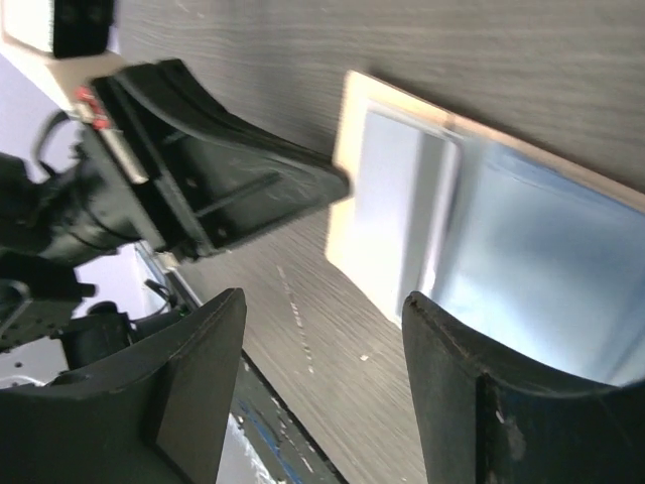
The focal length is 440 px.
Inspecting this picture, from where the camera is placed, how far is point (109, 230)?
0.800 feet

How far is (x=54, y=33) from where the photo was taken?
0.194 m

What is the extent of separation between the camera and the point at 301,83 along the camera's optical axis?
0.781 ft

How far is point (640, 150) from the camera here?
114 millimetres

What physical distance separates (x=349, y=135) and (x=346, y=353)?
13.0cm

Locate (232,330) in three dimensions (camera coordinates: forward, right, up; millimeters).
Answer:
(130, -27, -26)

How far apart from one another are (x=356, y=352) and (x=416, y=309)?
137mm

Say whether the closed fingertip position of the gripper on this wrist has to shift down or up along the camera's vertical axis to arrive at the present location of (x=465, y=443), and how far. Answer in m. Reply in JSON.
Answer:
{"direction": "down", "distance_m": 0.018}

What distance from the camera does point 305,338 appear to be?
1.000 feet

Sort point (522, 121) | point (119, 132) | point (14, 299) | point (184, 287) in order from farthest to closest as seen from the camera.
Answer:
point (184, 287), point (14, 299), point (119, 132), point (522, 121)

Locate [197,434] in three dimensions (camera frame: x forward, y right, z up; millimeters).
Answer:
(96, -28, -43)

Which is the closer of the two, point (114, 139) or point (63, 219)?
point (114, 139)

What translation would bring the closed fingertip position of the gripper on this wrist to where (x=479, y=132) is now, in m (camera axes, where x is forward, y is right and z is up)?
(0.004, 0.056, 0.059)

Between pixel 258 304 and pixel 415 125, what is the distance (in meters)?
0.231

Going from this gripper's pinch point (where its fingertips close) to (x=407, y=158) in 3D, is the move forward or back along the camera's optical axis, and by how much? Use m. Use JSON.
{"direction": "forward", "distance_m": 0.034}

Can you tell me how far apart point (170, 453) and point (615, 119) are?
13.5cm

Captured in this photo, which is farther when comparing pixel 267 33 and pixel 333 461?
pixel 333 461

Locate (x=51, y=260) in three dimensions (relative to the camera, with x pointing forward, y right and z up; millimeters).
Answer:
(269, -167, -12)

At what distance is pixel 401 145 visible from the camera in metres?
0.184

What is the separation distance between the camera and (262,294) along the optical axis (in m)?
0.350

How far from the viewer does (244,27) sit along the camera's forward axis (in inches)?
10.93

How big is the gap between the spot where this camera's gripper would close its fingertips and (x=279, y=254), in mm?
162

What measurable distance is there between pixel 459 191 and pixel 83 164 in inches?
7.59

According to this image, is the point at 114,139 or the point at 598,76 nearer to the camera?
the point at 598,76

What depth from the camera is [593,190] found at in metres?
0.125

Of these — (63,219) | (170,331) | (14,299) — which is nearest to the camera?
(170,331)

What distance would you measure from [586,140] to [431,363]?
79 mm
